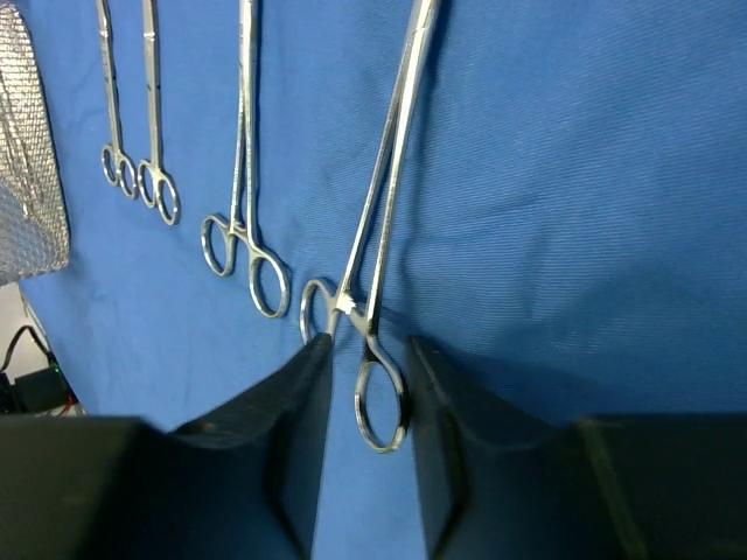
### lateral offset of the instrument at column 339, row 300 from the gripper fingers, in centimeters? Tell me briefly.
Approximately 0.8 cm to the left.

### What's the lateral misalignment of the blue cloth at column 569, row 244 relative to the jaws, in centimeters? Answer in a sentence.
It comes to 4.7 cm to the right.

### camera to the instrument at column 339, row 300 distance pls
Use centimeters. Tell me briefly.
Close to 15.9 cm.

